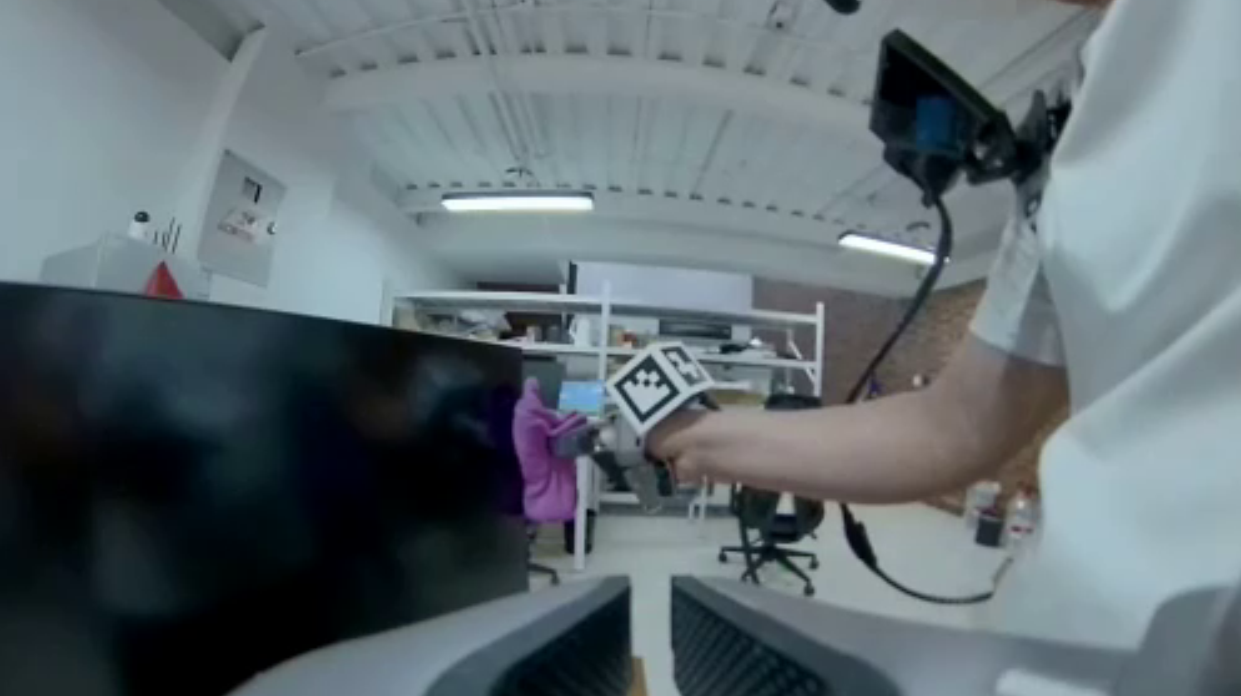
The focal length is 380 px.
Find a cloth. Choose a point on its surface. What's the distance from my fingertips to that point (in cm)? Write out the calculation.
Where the fingertips would meet: at (652, 568), depth ≈ 11.0 cm
Cloth: at (535, 427), depth ≈ 41.5 cm
Forward = object depth − fingertip depth = 41.5 − 11.0 = 30.5 cm
Right of the fingertips ≈ -10.9 cm
Down from the fingertips ≈ -1.7 cm
Distance = √(forward² + right² + down²) = √(30.5² + (-10.9)² + (-1.7)²) = 32.4 cm
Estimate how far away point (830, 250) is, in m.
3.298
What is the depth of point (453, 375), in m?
0.320
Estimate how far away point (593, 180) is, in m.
2.739
